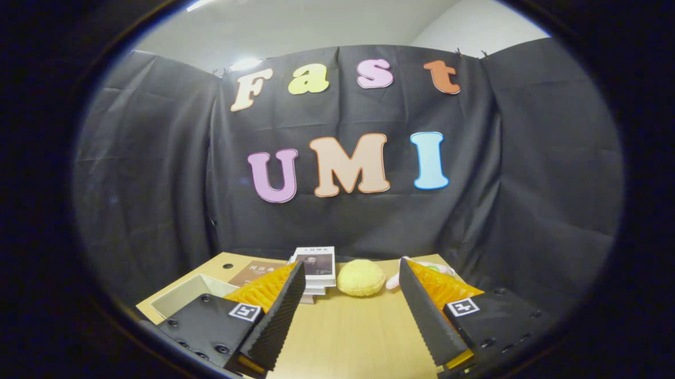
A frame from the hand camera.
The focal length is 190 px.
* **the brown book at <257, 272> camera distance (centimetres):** 67.7
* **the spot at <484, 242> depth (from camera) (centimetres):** 78.8
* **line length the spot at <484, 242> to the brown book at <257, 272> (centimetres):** 116.9
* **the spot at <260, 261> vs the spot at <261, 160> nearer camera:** spot at <260, 261>
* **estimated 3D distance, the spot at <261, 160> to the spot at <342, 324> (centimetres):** 102.2
